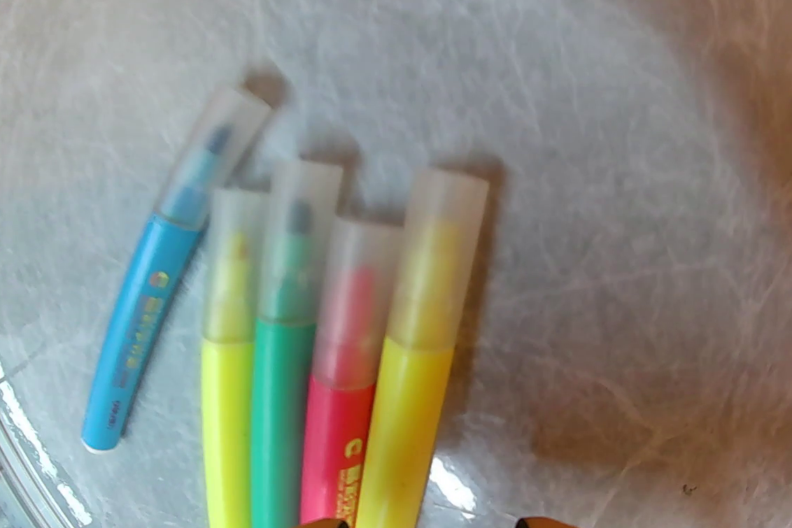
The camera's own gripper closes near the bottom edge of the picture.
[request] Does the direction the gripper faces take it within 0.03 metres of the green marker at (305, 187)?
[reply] no
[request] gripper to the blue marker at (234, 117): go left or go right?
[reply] left
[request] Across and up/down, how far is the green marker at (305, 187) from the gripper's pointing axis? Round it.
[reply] left 3 centimetres, up 6 centimetres
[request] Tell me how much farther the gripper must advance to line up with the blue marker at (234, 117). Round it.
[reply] 5 centimetres
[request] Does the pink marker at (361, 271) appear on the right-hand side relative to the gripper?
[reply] no
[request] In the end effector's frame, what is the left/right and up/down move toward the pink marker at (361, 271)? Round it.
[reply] left 1 centimetre, up 4 centimetres
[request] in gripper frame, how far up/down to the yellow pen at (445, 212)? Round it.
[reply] up 6 centimetres
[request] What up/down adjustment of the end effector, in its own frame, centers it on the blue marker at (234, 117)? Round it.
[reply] up 8 centimetres
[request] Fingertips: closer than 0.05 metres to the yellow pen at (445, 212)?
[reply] no
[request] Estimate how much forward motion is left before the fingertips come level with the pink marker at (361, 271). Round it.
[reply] 3 centimetres
